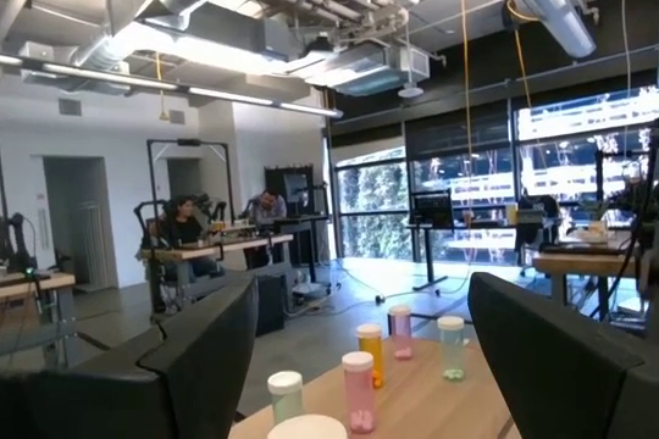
Of the gripper's left or right sides in the wrist camera view, which one has the pink bottle at (399, 312)?
right
If the white cap at (286, 382) started tipping sideways toward the pink bottle at (399, 312), which side of the white cap at (286, 382), right or left as the camera sees it, would need a brace?
right
